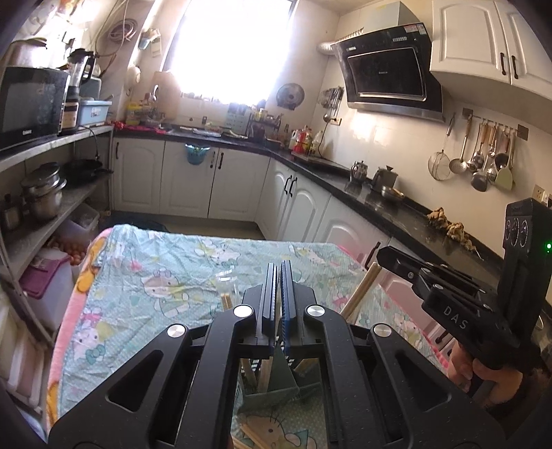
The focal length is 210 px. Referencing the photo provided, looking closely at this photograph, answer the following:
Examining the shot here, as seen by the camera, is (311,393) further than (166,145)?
No

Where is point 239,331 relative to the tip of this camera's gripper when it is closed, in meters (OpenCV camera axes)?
(-0.013, 0.007, -0.060)

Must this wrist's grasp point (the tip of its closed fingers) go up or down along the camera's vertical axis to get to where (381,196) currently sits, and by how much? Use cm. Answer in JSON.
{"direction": "up", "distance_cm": 16.6}

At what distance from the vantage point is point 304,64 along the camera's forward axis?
1820mm

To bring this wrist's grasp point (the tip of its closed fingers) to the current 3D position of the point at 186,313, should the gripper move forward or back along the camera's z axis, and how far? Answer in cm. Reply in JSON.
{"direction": "forward", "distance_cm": 20.9}

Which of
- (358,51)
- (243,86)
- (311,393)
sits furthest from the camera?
(243,86)

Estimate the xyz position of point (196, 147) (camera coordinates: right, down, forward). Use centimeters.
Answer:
(-53.9, -49.0, 131.6)

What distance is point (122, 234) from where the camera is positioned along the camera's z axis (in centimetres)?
45.2

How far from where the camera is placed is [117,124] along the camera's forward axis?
1.081 m

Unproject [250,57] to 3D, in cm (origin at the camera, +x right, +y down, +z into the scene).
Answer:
(-25.1, -164.7, 169.6)

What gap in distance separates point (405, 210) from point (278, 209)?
2.751 ft

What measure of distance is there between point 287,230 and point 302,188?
0.294 m

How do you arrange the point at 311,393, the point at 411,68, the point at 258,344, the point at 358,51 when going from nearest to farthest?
the point at 258,344 → the point at 311,393 → the point at 411,68 → the point at 358,51

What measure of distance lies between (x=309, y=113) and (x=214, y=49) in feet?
4.038

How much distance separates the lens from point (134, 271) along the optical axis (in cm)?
37.5

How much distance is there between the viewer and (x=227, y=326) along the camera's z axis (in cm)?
6.8

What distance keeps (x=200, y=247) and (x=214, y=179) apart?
112.7cm

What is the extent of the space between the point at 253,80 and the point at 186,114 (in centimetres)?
75.0

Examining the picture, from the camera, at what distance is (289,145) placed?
195.7 cm

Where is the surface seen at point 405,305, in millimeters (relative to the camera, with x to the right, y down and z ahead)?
(418, 275, 549)

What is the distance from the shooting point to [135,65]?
1.182 meters

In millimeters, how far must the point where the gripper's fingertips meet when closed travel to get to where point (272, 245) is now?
517

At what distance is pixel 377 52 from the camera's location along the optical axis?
0.921 meters

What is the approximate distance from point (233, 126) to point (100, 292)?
6.357 feet

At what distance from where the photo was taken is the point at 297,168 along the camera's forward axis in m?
1.224

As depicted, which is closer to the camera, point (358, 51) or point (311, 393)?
point (311, 393)

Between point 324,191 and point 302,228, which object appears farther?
point 302,228
